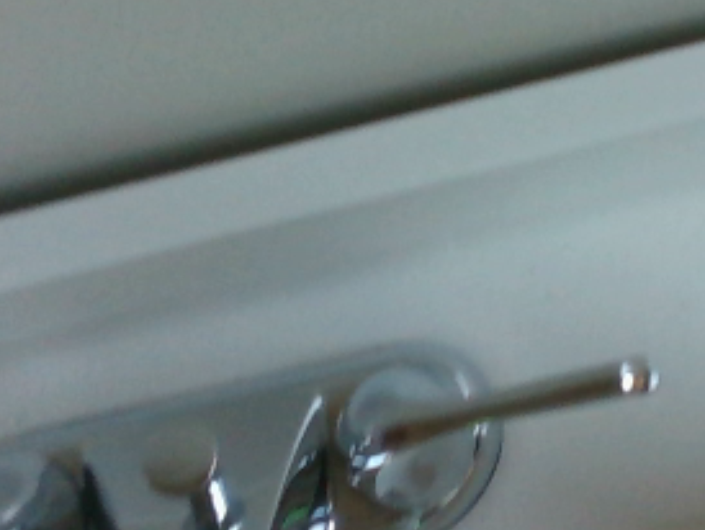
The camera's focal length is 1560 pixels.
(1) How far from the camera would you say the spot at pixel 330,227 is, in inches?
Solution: ~16.4 inches
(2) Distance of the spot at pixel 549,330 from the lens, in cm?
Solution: ~42.3 centimetres
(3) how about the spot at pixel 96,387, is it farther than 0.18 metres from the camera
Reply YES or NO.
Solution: YES
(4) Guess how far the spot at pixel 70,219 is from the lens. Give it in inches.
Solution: ~16.5 inches
